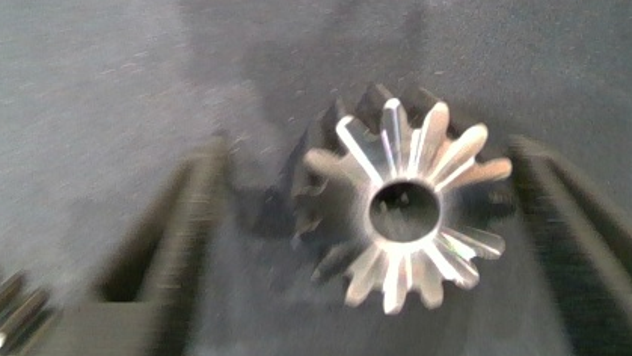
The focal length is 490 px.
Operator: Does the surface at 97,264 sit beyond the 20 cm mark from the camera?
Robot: No
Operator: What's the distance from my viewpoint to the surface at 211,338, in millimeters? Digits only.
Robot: 154
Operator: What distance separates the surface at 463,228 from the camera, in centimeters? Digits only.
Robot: 10.9
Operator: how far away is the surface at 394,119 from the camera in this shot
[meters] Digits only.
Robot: 0.103
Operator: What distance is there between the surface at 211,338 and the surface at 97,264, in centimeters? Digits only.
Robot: 4.1
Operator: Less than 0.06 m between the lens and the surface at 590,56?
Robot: No
